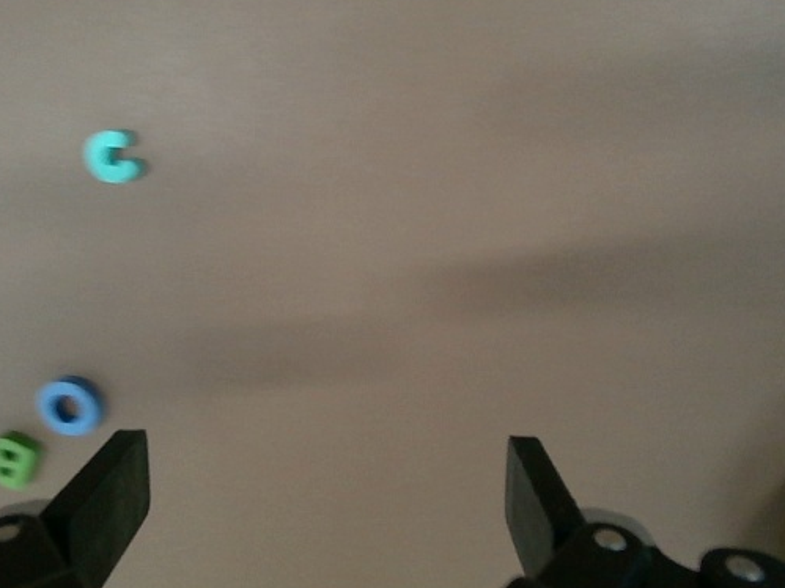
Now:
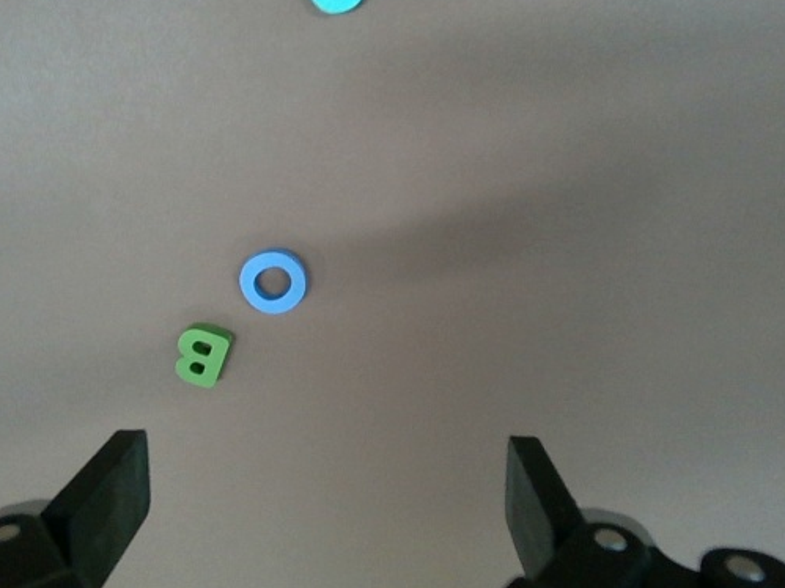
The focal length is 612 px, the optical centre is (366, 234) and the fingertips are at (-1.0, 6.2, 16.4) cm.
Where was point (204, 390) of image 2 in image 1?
[15, 491]
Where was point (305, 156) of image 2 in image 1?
[94, 302]
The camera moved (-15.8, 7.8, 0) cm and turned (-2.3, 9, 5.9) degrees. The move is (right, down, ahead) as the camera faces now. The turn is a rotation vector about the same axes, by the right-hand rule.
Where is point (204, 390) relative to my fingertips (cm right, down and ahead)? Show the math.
Match in image 1: (15, 491)
Lens distortion: small
Corrected for the turn = (15, 491) rotated by (2.3, -9, -5.9) degrees = (-87, 531)
Shift in x = -87 - 204 = -291 px
Pixels from centre = -87 - 366 = -453 px
Depth = (focal length × move right - pixels from centre × move ahead) / shift = (612 × (-15.8) - (-453) × 0) / (-291) = (-9669.6 - 0) / (-291) = -9669.6 / (-291) = 33.2 cm
Right of the camera = (x - centre x) × depth / focal length = (204 - 366) × 33.2 / 612 = -8.8 cm
Down from the camera = (y - centre y) × depth / focal length = (390 - 234) × 33.2 / 612 = 8.5 cm
From the fingertips = (right, down, depth) - fingertips = (-8.8, 8.5, 33.2) - (-1.0, 6.2, 16.4) = (-7.8, 2.3, 16.8) cm
Between the fingers? no
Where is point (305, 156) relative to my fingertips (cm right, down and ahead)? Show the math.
Match in image 1: (94, 302)
Lens distortion: small
Corrected for the turn = (94, 302) rotated by (2.3, -9, -5.9) degrees = (-21, 317)
Shift in x = -21 - 305 = -326 px
Pixels from centre = -21 - 366 = -387 px
Depth = (focal length × move right - pixels from centre × move ahead) / shift = (612 × (-15.8) - (-387) × 0) / (-326) = (-9669.6 - 0) / (-326) = -9669.6 / (-326) = 29.7 cm
Right of the camera = (x - centre x) × depth / focal length = (305 - 366) × 29.7 / 612 = -3.0 cm
Down from the camera = (y - centre y) × depth / focal length = (156 - 234) × 29.7 / 612 = -3.8 cm
From the fingertips = (right, down, depth) - fingertips = (-3.0, -3.8, 29.7) - (-1.0, 6.2, 16.4) = (-2.0, -10.0, 13.3) cm
Between the fingers? no
